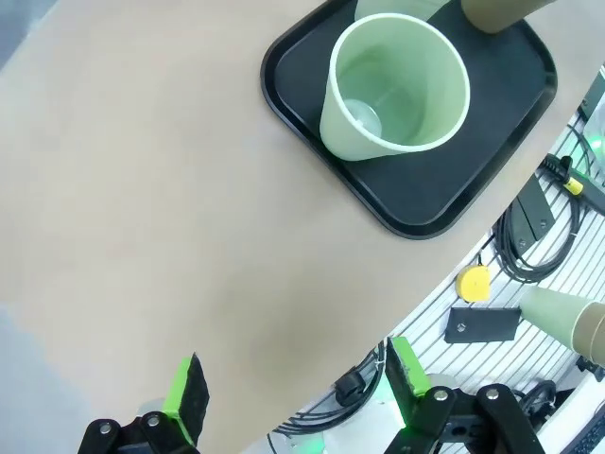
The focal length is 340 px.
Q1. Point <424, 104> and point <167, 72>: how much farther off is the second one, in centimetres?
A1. Point <167, 72> is farther by 8.0 centimeters.

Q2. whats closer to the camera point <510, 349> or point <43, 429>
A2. Point <43, 429> is the nearer one.

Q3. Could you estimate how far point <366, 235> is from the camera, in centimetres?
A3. It's 34.8 centimeters away.

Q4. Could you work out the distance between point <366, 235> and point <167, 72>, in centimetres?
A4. Best guess: 27.1 centimeters.

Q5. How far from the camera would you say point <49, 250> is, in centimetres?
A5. Its depth is about 33.3 centimeters.

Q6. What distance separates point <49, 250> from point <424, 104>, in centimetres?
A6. About 42.3 centimeters apart.

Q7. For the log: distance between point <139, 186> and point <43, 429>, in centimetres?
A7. Estimated: 43.9 centimeters.

